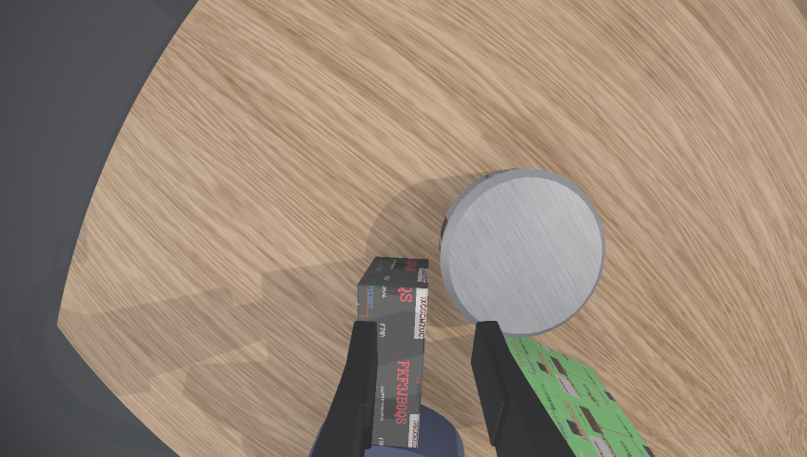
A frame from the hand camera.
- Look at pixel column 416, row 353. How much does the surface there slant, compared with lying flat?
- around 0 degrees
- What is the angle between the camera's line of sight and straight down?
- around 10 degrees
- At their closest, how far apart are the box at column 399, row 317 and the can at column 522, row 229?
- around 0.6 cm
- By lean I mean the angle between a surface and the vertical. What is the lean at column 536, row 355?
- around 0 degrees
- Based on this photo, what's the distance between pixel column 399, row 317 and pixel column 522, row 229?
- around 6.9 cm
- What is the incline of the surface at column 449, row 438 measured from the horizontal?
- around 90 degrees
